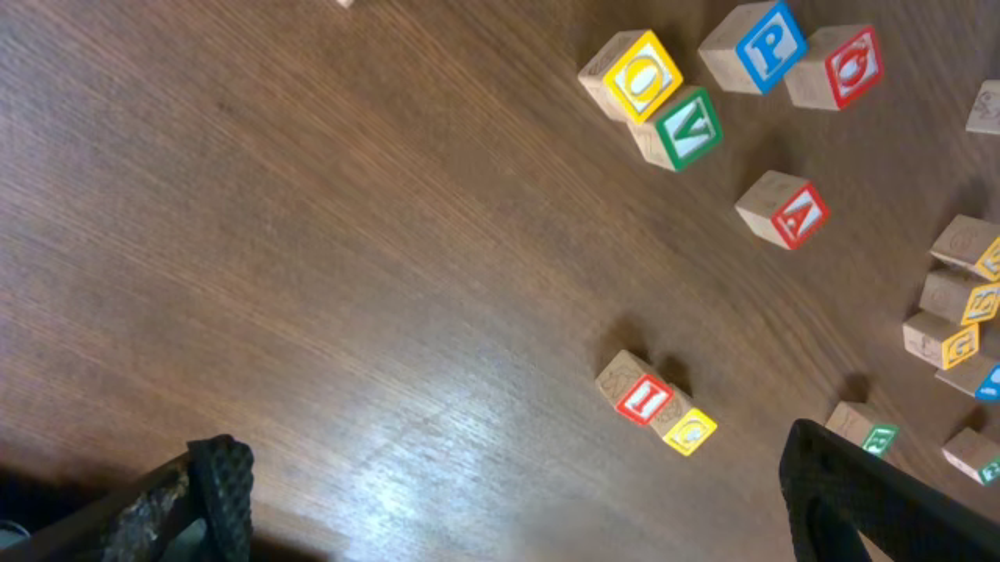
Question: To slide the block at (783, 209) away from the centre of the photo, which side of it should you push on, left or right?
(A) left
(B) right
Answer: (A) left

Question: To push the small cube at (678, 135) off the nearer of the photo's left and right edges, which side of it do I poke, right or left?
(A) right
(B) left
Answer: (B) left

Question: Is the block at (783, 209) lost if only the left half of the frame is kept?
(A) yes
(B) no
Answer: (A) yes

